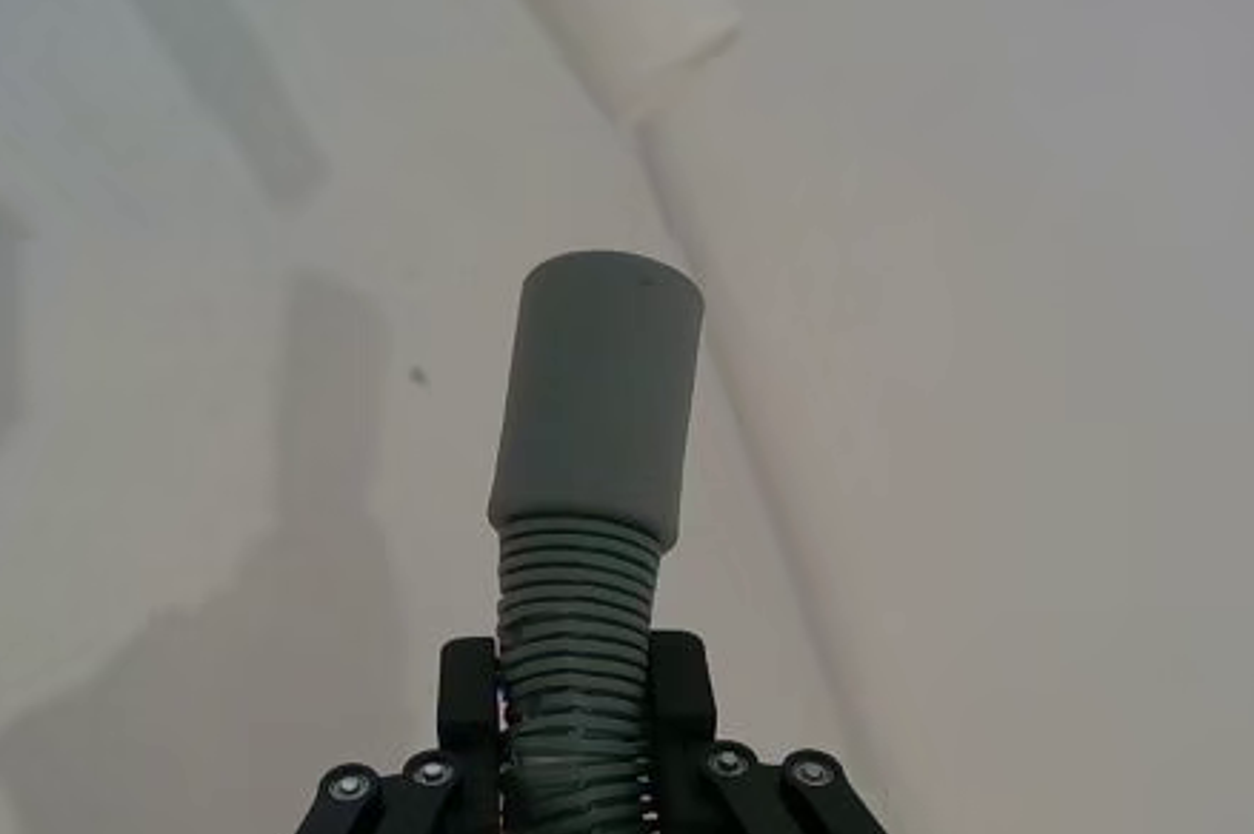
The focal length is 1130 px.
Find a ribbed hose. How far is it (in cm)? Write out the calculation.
Location: (575, 575)
Edge pixels: (511, 711), (648, 709)
Apparent size = sqrt((648 - 511)**2 + (711 - 709)**2) = 137 px
Physical size ~ 1.9 cm
Depth = focal length * physical size / apparent size = 1130 * 1.9 / 137 = 15.7 cm
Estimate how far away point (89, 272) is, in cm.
19.9
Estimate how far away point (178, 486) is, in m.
0.20
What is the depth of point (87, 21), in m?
0.21
